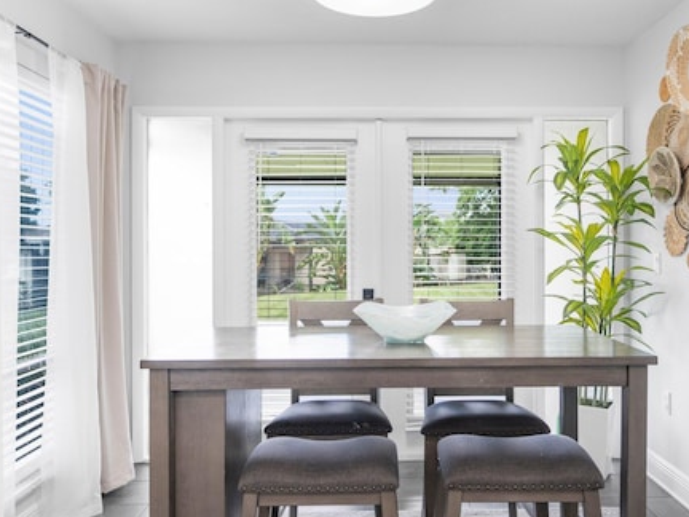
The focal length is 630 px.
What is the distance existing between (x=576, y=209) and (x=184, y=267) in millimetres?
3017

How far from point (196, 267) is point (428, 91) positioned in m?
2.38

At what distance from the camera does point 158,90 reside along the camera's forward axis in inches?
153

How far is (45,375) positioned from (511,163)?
2.83 meters

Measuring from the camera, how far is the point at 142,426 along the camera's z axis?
3.94 metres

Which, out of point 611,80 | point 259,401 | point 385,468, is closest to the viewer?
point 385,468

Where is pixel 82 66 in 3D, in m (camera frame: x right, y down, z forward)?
(-1.33, -0.98, 3.27)

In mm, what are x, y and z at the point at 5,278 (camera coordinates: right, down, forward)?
(-1368, 80, 2636)

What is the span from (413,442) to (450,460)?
2132 millimetres

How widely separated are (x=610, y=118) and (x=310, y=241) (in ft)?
6.66

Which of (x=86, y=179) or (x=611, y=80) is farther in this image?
(x=611, y=80)

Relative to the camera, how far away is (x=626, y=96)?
3.76m

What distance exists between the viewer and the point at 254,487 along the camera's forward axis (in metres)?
1.79

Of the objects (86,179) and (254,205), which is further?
(254,205)

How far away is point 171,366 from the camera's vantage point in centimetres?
184

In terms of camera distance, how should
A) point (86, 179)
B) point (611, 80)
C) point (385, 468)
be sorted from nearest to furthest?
1. point (385, 468)
2. point (86, 179)
3. point (611, 80)

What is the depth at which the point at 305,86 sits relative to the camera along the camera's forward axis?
12.6ft

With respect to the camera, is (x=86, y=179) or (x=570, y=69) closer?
(x=86, y=179)

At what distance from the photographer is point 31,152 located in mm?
2936

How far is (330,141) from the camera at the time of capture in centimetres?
390

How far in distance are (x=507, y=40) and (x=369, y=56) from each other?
2.78 ft

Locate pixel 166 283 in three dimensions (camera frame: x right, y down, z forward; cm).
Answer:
(-141, 20, 510)

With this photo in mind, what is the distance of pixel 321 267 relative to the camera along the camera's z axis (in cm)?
391
